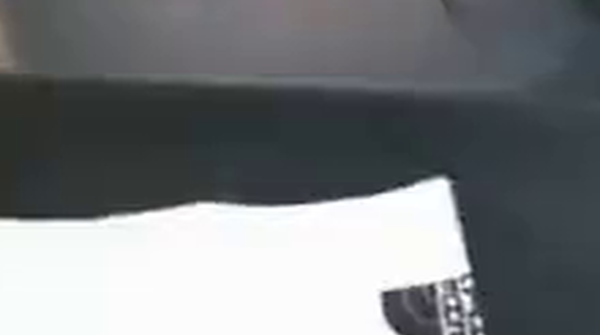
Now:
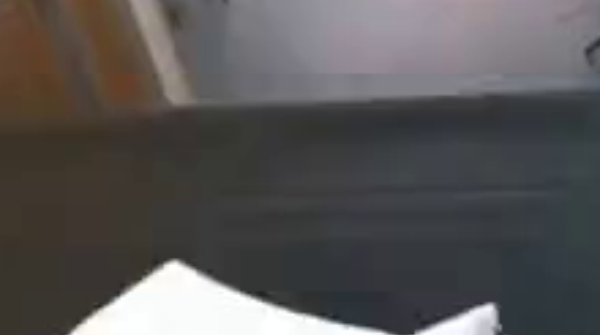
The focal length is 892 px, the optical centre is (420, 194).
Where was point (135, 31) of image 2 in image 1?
out of view
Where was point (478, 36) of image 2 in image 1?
out of view
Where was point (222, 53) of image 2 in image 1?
out of view
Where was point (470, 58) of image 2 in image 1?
out of view
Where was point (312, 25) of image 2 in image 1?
out of view
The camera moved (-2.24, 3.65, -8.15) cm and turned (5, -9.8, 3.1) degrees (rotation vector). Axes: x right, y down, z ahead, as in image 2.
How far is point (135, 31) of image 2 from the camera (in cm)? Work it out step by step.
Match in image 1: out of view, so can't triangulate
Depth by eye ≈ 100.6 cm
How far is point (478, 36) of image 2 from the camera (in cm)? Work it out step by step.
Match in image 1: out of view, so can't triangulate
Depth by eye ≈ 258.6 cm
